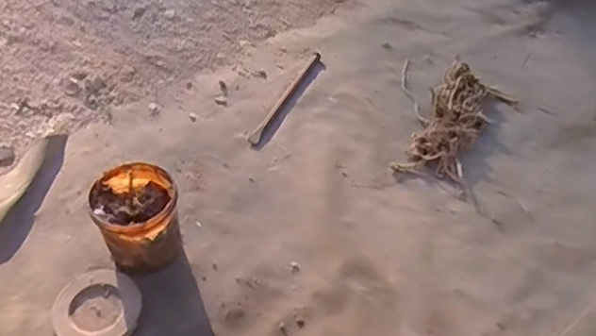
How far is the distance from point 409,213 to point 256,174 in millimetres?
268

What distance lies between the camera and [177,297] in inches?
34.97

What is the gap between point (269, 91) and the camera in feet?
3.860

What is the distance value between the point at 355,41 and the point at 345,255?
1.746 feet

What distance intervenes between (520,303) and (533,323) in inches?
1.23

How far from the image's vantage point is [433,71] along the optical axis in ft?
3.943

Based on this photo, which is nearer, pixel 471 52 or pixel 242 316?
pixel 242 316

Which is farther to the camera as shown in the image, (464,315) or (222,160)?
(222,160)

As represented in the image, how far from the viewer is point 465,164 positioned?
1.049m

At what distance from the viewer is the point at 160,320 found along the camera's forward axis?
0.868 metres

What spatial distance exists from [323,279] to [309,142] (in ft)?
0.925

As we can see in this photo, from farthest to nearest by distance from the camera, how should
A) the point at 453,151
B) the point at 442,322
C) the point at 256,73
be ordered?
1. the point at 256,73
2. the point at 453,151
3. the point at 442,322

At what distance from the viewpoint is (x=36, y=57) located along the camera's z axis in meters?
1.263

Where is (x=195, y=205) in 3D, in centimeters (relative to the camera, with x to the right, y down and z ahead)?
(-17.1, 6.2, 100.8)

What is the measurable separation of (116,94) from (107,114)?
0.177 feet

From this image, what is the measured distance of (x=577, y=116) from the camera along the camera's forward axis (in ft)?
3.768

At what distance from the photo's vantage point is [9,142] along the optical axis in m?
1.108

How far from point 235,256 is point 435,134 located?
0.419 meters

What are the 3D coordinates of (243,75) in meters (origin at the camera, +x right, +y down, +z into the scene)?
(-0.109, -0.187, 1.214)

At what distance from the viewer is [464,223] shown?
0.972 m

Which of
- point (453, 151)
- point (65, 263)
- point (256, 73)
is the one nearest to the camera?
point (65, 263)

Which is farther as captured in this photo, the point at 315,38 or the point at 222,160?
the point at 315,38

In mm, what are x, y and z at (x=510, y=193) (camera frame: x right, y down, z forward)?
(358, 44, 1013)
